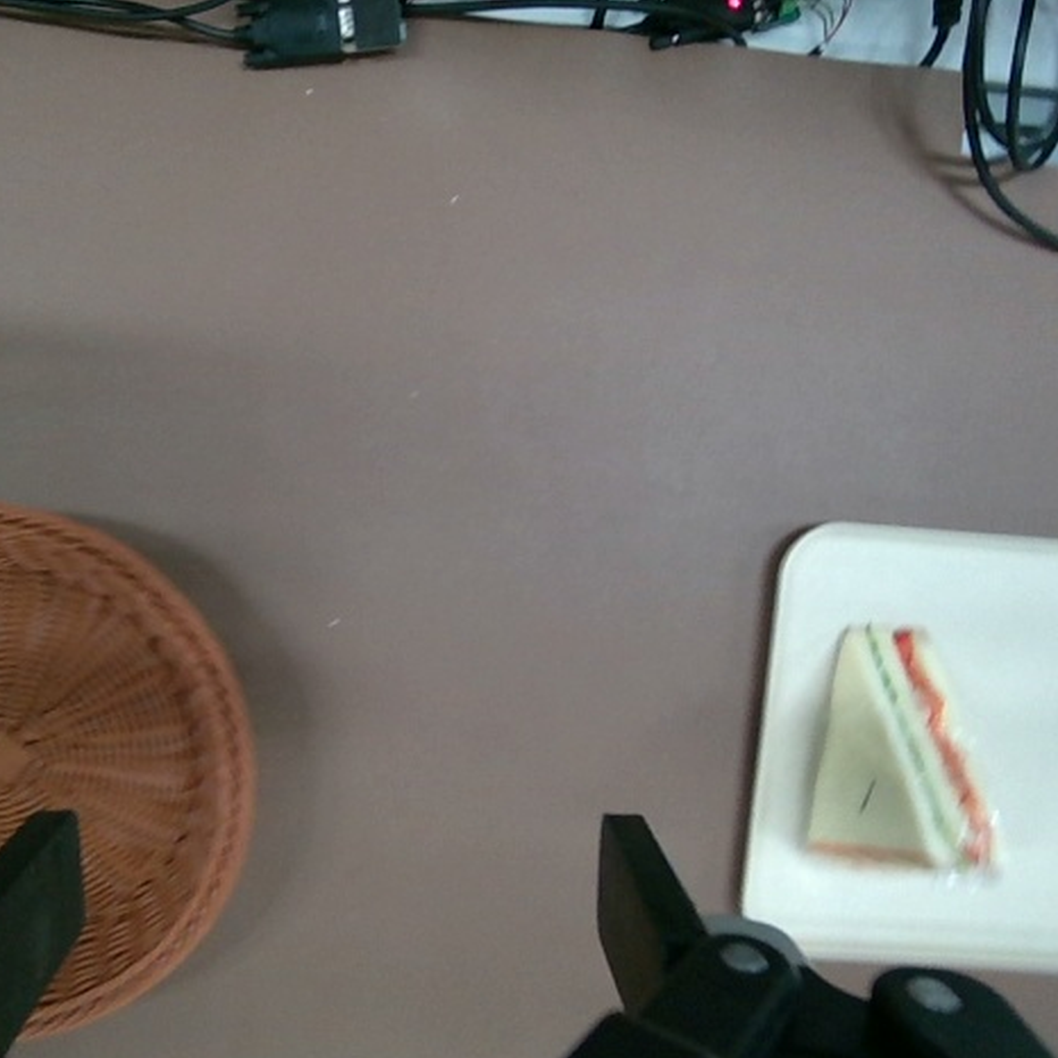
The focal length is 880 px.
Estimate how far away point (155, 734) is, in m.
0.51
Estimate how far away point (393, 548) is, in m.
0.52
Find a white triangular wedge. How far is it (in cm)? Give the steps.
Position in the image: (900, 750)
Endpoints: (899, 868), (918, 631)
Span in the image = √((918 − 899)² + (868 − 631)²) = 238 px
Physical span ≈ 13.9 cm
Distance = focal length × physical span ÷ span in the image = 880 × 13.9 ÷ 238 = 51.4 cm
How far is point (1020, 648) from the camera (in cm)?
53.8
